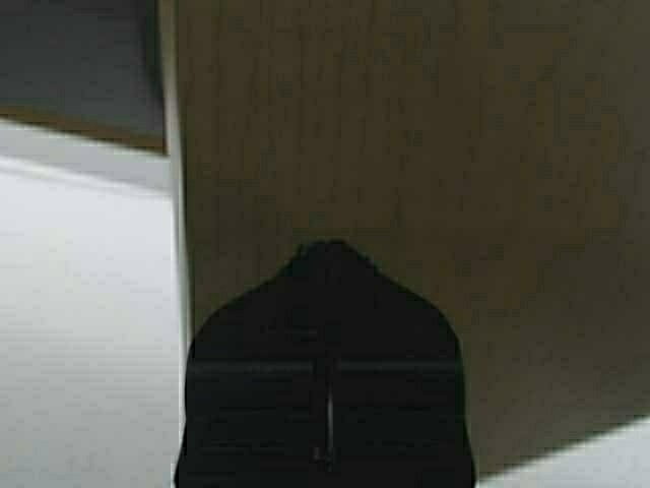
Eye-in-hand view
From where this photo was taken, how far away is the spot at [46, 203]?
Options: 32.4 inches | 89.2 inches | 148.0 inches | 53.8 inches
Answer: 32.4 inches
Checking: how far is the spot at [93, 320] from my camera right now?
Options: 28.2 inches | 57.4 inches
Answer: 28.2 inches
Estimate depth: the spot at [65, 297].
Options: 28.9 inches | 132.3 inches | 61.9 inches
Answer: 28.9 inches
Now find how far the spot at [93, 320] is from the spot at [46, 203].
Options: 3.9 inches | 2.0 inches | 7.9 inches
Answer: 7.9 inches
